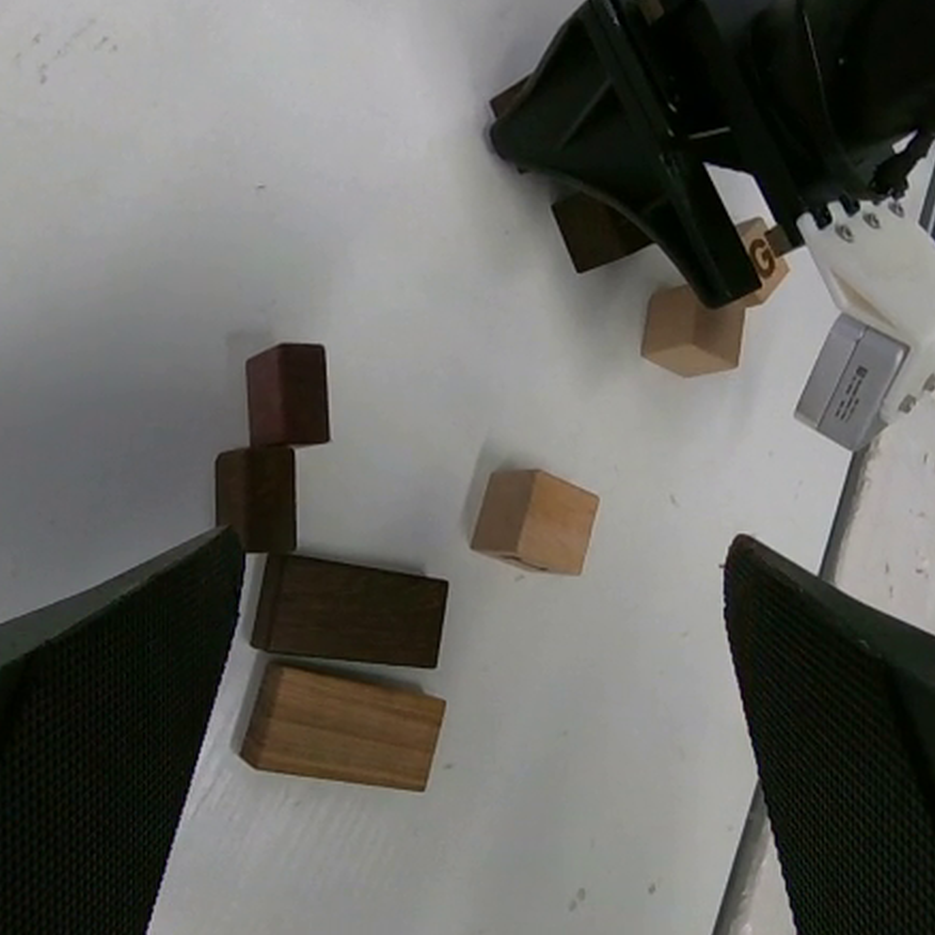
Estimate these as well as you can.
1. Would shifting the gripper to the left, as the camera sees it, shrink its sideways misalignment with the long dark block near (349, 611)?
Yes
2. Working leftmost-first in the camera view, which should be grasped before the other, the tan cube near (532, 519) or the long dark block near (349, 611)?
The long dark block
